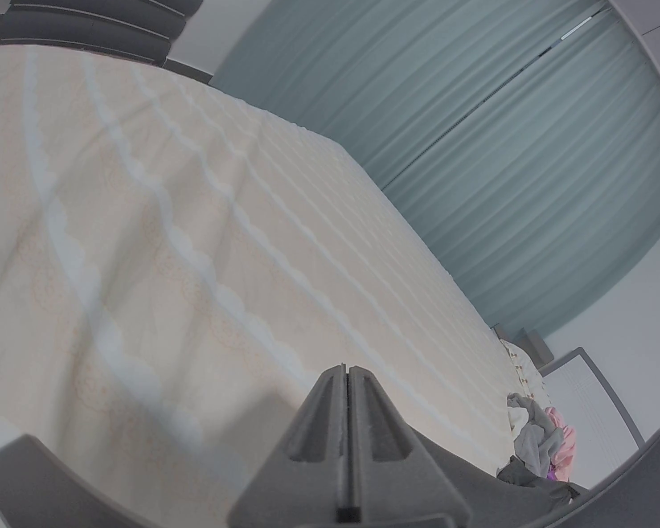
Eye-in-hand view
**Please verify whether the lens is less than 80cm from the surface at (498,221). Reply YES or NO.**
NO

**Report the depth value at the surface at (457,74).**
102.4cm

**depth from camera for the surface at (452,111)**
111.6cm

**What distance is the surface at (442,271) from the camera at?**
101.5cm

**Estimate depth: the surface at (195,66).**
134.5cm

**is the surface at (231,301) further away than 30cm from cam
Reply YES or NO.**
NO

